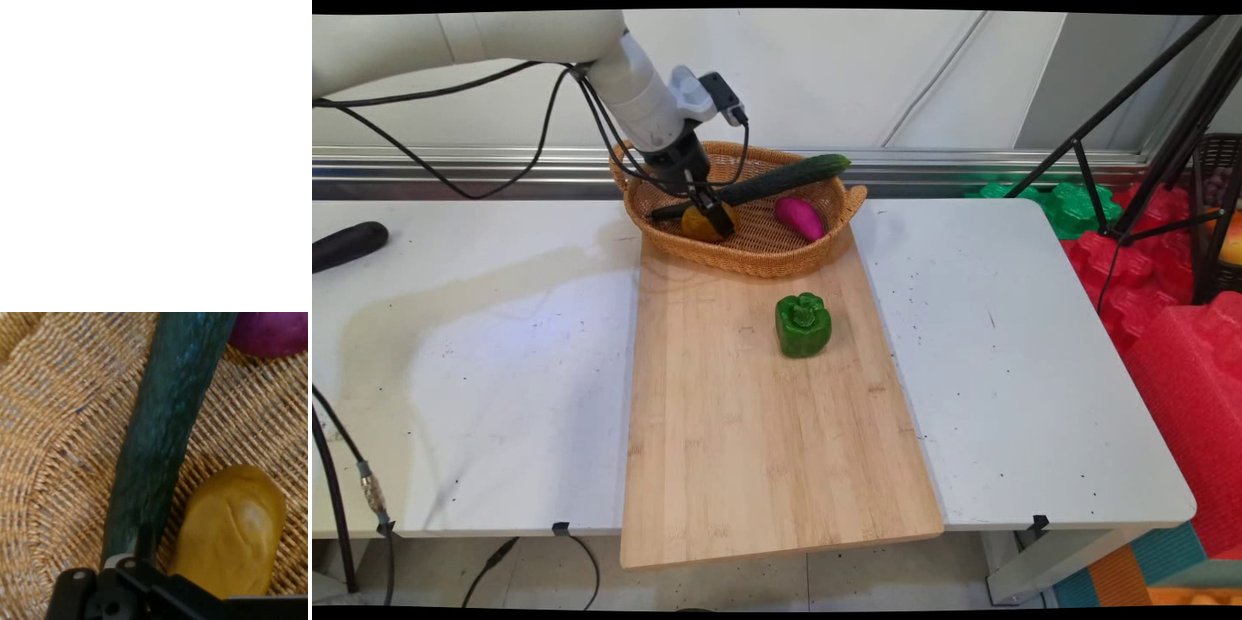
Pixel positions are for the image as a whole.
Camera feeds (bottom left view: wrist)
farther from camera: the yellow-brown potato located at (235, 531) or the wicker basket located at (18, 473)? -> wicker basket
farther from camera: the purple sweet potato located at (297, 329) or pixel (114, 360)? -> pixel (114, 360)
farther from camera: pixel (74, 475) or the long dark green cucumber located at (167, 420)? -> pixel (74, 475)
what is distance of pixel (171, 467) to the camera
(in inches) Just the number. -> 8.2
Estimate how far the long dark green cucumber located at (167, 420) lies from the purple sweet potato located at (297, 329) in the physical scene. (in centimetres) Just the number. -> 8.3
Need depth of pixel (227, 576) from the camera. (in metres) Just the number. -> 0.181
